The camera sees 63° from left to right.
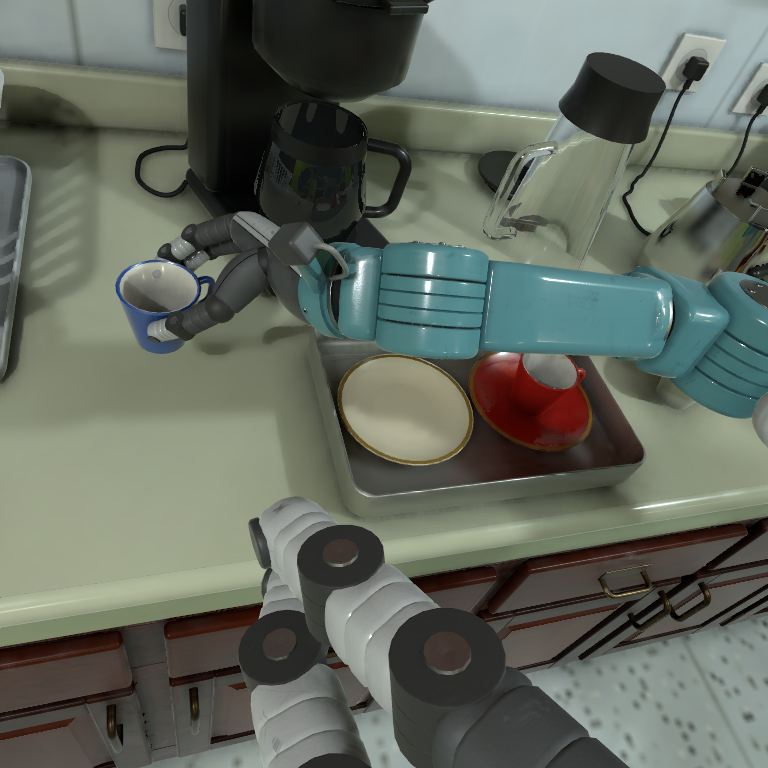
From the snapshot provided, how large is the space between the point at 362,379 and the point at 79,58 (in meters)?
0.55

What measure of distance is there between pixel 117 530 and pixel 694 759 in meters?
1.44

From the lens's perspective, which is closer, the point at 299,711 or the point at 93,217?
the point at 299,711

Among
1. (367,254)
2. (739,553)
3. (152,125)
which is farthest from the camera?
(739,553)

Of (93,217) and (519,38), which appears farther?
(519,38)

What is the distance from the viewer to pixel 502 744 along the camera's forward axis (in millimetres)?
73

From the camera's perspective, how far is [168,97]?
81.6 centimetres

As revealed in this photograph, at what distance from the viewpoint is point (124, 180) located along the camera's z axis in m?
0.77

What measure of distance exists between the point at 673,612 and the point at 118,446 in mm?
1022

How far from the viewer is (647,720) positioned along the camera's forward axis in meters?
1.41

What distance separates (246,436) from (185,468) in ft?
0.20

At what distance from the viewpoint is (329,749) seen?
9.4 centimetres

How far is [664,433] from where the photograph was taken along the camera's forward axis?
0.69 meters

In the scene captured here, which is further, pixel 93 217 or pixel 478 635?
pixel 93 217

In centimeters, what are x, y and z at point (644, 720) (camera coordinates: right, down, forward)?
(58.2, 75.2, 140.5)

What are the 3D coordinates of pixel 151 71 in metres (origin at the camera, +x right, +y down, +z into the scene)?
(-0.299, -0.401, 0.807)

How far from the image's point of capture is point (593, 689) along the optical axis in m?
1.42

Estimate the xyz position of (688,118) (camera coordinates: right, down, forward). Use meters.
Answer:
(0.526, -0.459, 1.086)

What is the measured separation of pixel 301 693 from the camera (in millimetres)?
101

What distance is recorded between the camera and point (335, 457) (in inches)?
22.01

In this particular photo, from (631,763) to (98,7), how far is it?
1.63 m

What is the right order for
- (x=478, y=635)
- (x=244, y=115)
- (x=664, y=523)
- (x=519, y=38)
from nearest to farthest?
(x=478, y=635) < (x=244, y=115) < (x=664, y=523) < (x=519, y=38)

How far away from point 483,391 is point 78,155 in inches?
22.80
